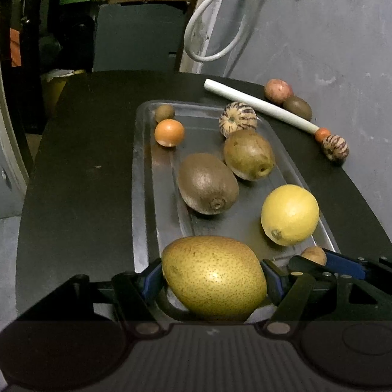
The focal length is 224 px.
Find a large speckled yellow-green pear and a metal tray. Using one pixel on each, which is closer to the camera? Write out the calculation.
Large speckled yellow-green pear: pixel (213, 276), depth ≈ 10.9 cm
Metal tray: pixel (141, 181), depth ≈ 19.5 cm
Compare the depths: 10.9 < 19.5
Answer: large speckled yellow-green pear
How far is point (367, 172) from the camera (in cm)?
31.3
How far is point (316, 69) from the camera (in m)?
0.36
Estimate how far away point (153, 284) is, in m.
0.11
